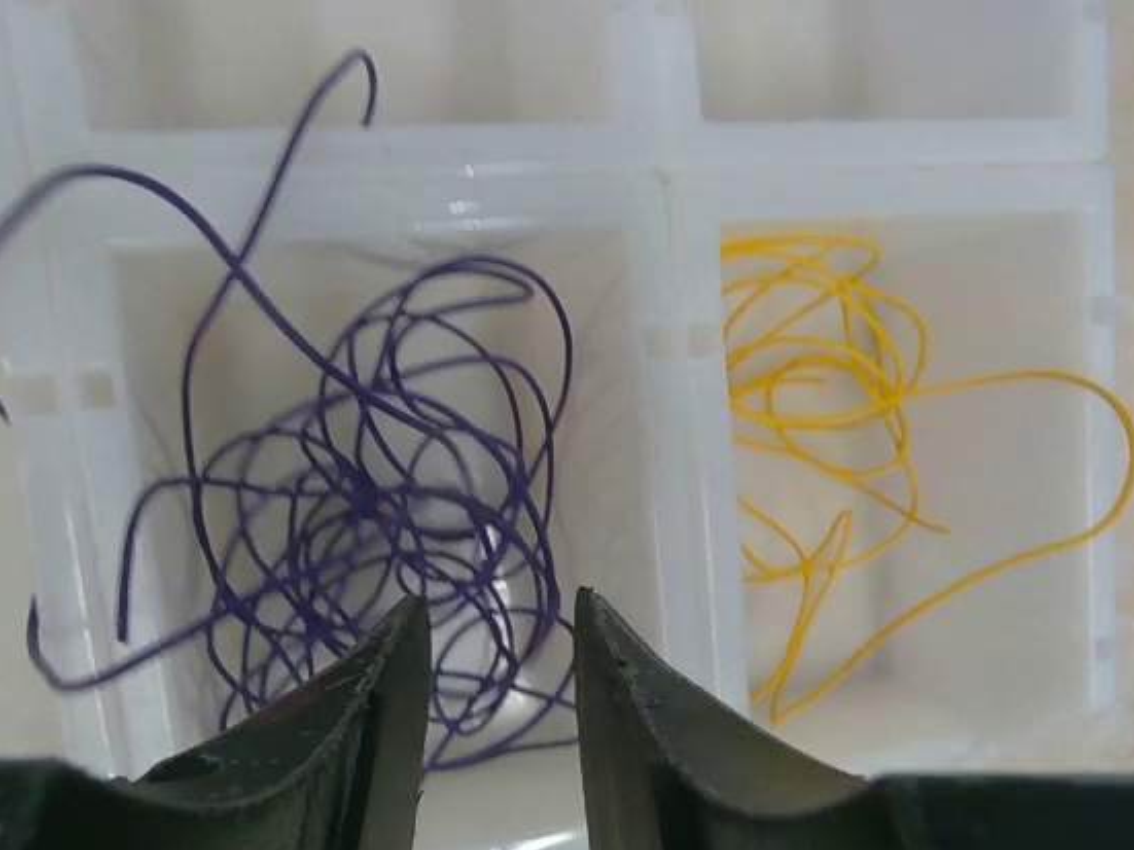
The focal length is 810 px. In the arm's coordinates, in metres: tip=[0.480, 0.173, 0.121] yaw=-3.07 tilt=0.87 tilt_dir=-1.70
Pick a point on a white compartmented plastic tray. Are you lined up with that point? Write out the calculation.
White compartmented plastic tray: at (608, 165)
Spot straight below the gripper: (438, 562)
Gap right in the picture ≈ 0.024 m
Gap up in the picture ≈ 0.089 m
Picture right, in the arm's axes = (cos(yaw), sin(yaw)) = (cos(-3.07), sin(-3.07)) = (-0.997, -0.072)
Picture up, in the arm's axes = (-sin(yaw), cos(yaw)) = (0.072, -0.997)
Move = gap right * picture right + gap up * picture up = 0.024 * (-0.997, -0.072) + 0.089 * (0.072, -0.997) = (-0.018, -0.090) m
Goal = tip + move = (0.480, 0.173) + (-0.018, -0.090) = (0.462, 0.083) m
Distance to move = sqrt((-0.018)^2 + (-0.090)^2) = 0.092 m
Lined up (within 0.02 m)? 0.092 >= 0.02, so no
